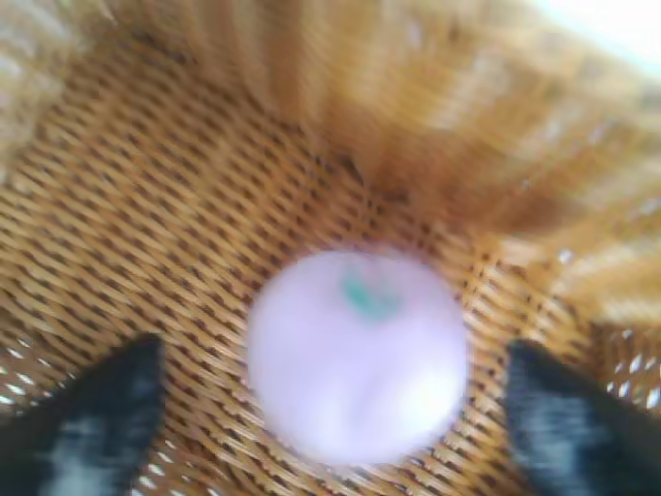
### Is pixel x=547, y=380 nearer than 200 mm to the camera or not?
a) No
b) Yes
b)

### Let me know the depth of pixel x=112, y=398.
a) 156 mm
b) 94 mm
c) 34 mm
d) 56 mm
b)

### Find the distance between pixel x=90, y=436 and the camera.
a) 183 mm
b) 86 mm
b)

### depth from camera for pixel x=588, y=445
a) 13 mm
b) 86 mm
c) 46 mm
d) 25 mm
b)

